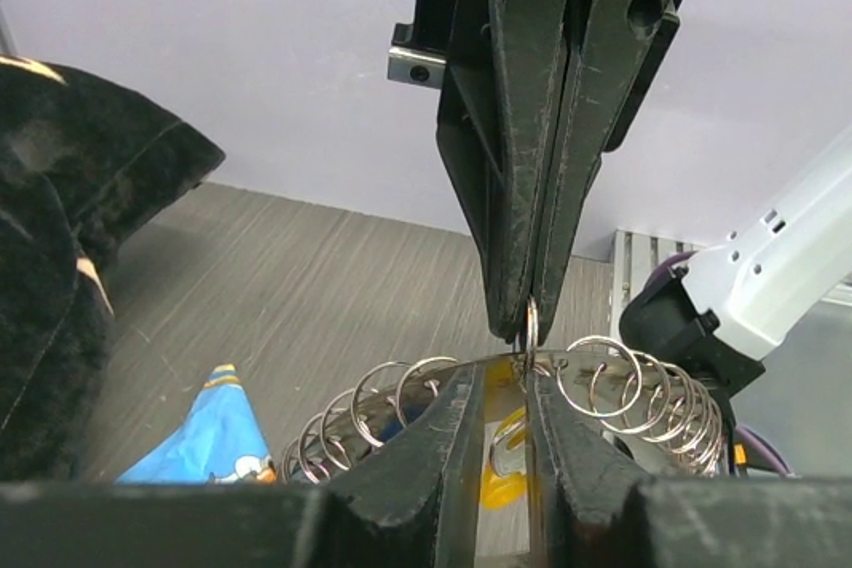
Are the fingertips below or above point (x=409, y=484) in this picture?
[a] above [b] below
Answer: a
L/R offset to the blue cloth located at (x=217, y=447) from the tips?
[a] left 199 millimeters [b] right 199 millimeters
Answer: a
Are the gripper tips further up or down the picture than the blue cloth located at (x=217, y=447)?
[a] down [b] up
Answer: b
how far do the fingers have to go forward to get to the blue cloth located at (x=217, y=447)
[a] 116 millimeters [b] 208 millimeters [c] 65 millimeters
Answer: a
